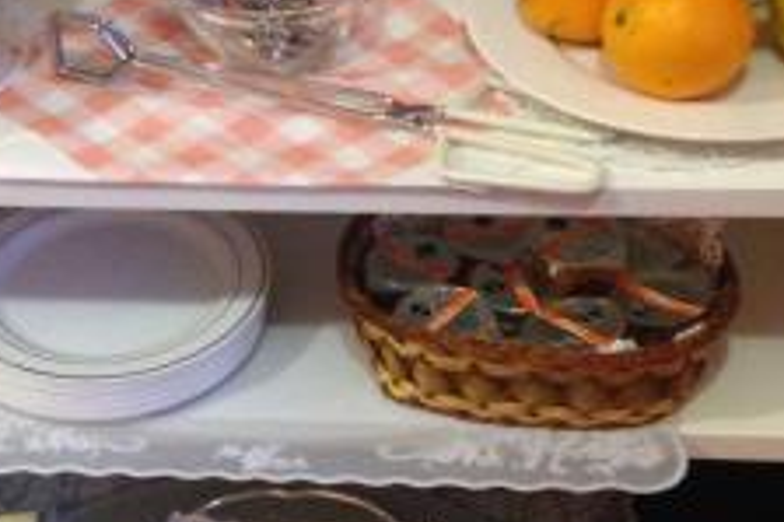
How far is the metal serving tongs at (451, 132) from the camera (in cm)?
93.5
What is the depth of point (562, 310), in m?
0.983
